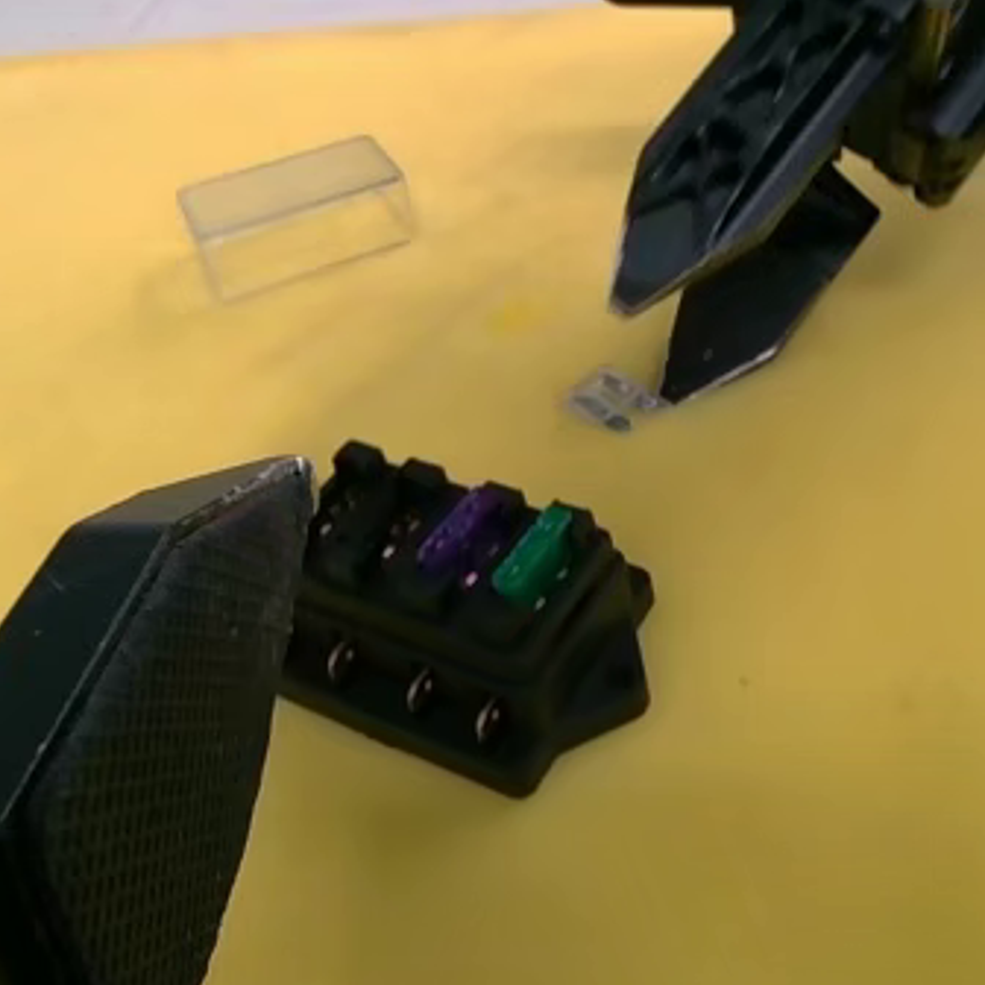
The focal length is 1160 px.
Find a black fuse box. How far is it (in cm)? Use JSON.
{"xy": [464, 625], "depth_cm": 19.3}
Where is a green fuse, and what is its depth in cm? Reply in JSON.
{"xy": [535, 561], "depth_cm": 19.3}
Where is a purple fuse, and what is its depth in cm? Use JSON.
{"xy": [458, 540], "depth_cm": 20.1}
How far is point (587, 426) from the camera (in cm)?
27.1
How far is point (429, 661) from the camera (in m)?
0.198
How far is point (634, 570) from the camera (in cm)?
22.1
